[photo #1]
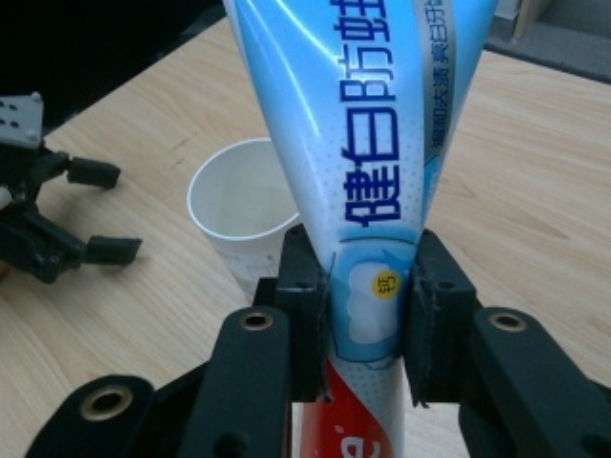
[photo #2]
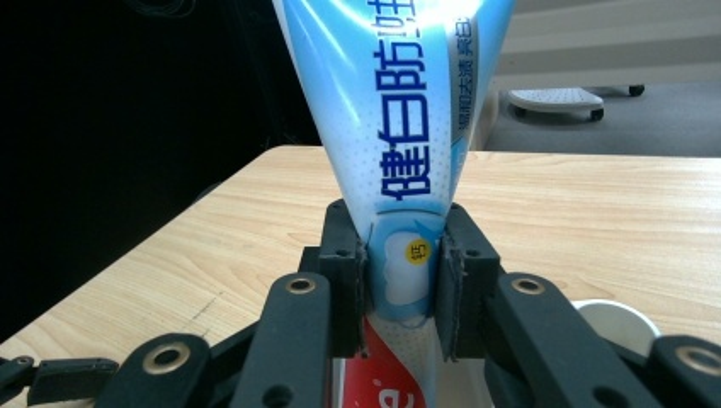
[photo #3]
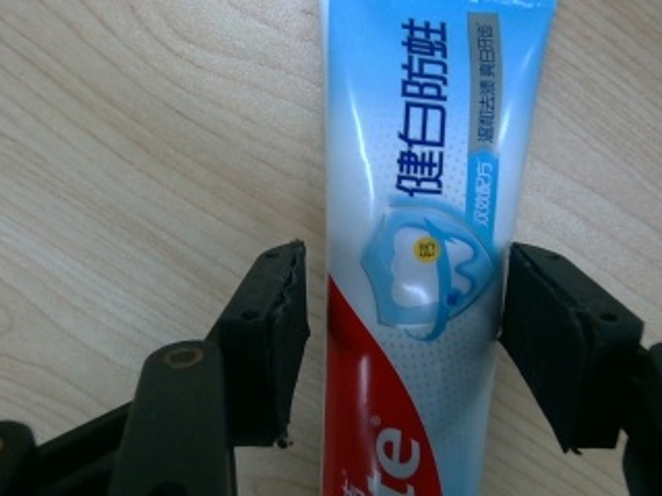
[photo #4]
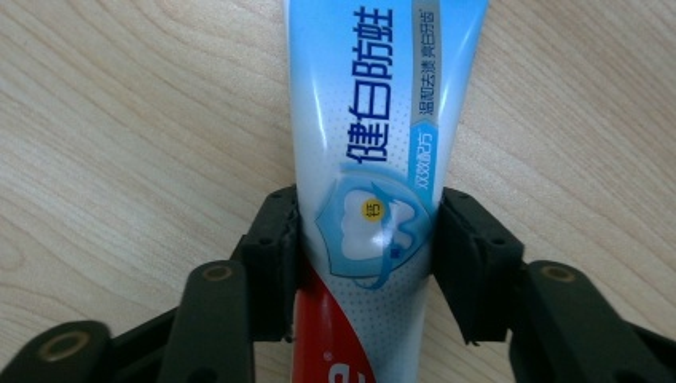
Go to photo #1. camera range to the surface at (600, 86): 0.380 metres
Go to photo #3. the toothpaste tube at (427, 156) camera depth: 0.082 metres
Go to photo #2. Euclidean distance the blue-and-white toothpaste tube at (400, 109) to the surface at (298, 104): 1.545 metres
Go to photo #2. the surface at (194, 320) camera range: 0.278 metres
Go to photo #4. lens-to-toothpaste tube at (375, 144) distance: 0.076 metres
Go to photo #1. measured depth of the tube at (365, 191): 0.079 metres
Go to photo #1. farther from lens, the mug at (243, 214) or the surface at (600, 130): the surface at (600, 130)
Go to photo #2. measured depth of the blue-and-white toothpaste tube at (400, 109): 0.077 metres
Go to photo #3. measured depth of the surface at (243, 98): 0.120 metres
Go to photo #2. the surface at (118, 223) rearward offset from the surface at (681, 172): 0.888 metres
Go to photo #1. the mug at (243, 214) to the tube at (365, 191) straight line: 0.213 metres
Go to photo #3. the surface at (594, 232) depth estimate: 0.116 metres
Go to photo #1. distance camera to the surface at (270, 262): 0.232 metres
